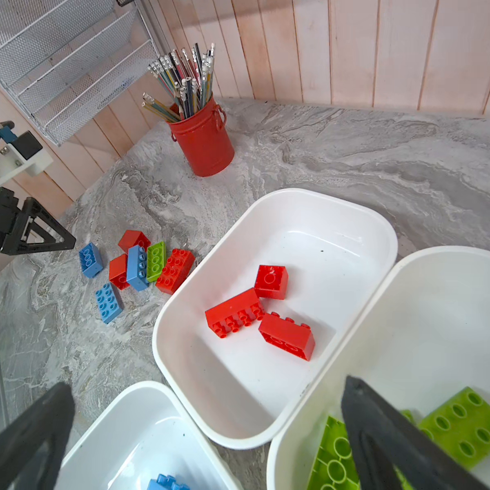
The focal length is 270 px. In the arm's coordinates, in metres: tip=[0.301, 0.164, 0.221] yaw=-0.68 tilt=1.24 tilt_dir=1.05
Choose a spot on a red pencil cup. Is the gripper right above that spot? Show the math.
Red pencil cup: pixel (199, 133)
Spot straight below the gripper: (286, 451)
Error right in the picture: about -0.058 m
Error up in the picture: about 0.419 m
Picture right, in the arm's axes = (cos(yaw), sin(yaw)) = (cos(-0.68), sin(-0.68)) = (0.778, -0.629)
Picture up, in the arm's axes = (-sin(yaw), cos(yaw)) = (0.629, 0.778)
Move = error right * picture right + error up * picture up = -0.058 * (0.778, -0.629) + 0.419 * (0.629, 0.778) = (0.218, 0.362) m
Goal = tip + move = (0.301, 0.164) + (0.218, 0.362) = (0.519, 0.526) m
Length of the move = sqrt(0.218^2 + 0.362^2) = 0.423 m
Lined up (within 0.02 m)? 0.423 >= 0.02, so no
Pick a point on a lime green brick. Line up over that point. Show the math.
Lime green brick: pixel (466, 427)
Spot straight below the gripper: (286, 451)
Error right in the picture: about 0.123 m
Error up in the picture: about 0.010 m
Picture right, in the arm's axes = (cos(yaw), sin(yaw)) = (cos(-0.68), sin(-0.68)) = (0.778, -0.629)
Picture up, in the arm's axes = (-sin(yaw), cos(yaw)) = (0.629, 0.778)
Move = error right * picture right + error up * picture up = 0.123 * (0.778, -0.629) + 0.010 * (0.629, 0.778) = (0.102, -0.070) m
Goal = tip + move = (0.301, 0.164) + (0.102, -0.070) = (0.403, 0.094) m
Length of the move = sqrt(0.102^2 + (-0.070)^2) = 0.124 m
Already lined up (within 0.02 m)? 0.124 >= 0.02, so no
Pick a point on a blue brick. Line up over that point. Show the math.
Blue brick: pixel (109, 303)
Spot straight below the gripper: (286, 451)
Error right in the picture: about -0.247 m
Error up in the picture: about 0.195 m
Picture right, in the arm's axes = (cos(yaw), sin(yaw)) = (cos(-0.68), sin(-0.68)) = (0.778, -0.629)
Picture up, in the arm's axes = (-sin(yaw), cos(yaw)) = (0.629, 0.778)
Move = error right * picture right + error up * picture up = -0.247 * (0.778, -0.629) + 0.195 * (0.629, 0.778) = (-0.070, 0.307) m
Goal = tip + move = (0.301, 0.164) + (-0.070, 0.307) = (0.231, 0.471) m
Length of the move = sqrt((-0.070)^2 + 0.307^2) = 0.315 m
Already lined up (within 0.02 m)? 0.315 >= 0.02, so no
